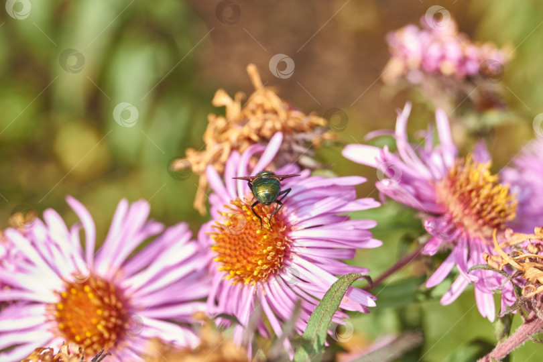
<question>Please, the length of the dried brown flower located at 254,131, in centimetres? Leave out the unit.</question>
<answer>2.6</answer>
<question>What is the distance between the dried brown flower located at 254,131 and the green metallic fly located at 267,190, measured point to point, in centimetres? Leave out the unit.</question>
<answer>2.1</answer>
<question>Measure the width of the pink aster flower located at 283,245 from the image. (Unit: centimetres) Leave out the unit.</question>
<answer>2.6</answer>
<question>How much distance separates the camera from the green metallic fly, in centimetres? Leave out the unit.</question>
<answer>9.5</answer>
